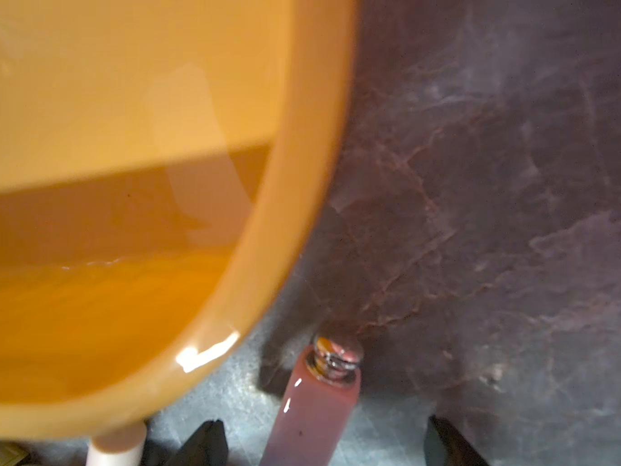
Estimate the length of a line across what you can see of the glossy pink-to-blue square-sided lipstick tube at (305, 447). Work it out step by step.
Actual size ≈ 1.9 cm
Opposite edges: (270, 435), (331, 457)
Size in the image = √((331 − 270)² + (457 − 435)²) = 65 px
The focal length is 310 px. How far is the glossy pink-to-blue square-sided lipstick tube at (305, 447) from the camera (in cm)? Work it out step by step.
Distance = focal length × actual size / size in the image = 310 × 1.9 / 65 = 9.1 cm
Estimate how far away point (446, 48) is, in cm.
8.3
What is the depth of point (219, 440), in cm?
9.2
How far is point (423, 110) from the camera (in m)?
0.087
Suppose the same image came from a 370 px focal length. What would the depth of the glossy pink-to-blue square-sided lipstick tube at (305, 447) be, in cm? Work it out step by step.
Distance = focal length × actual size / size in the image = 370 × 1.9 / 65 = 10.8 cm
